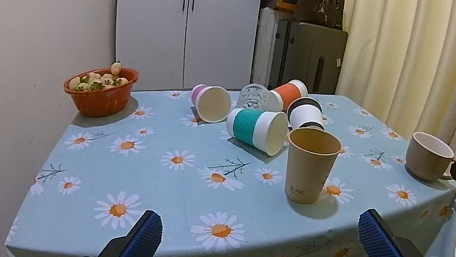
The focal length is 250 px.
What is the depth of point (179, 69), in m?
1.649
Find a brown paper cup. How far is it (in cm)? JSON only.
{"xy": [305, 180], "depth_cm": 30.6}
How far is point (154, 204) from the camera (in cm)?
28.5
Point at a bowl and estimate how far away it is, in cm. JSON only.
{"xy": [101, 103], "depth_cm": 42.7}
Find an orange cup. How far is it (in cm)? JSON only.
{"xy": [279, 99], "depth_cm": 55.7}
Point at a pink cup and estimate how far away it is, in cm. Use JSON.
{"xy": [212, 103], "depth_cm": 48.6}
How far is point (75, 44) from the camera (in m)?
0.827
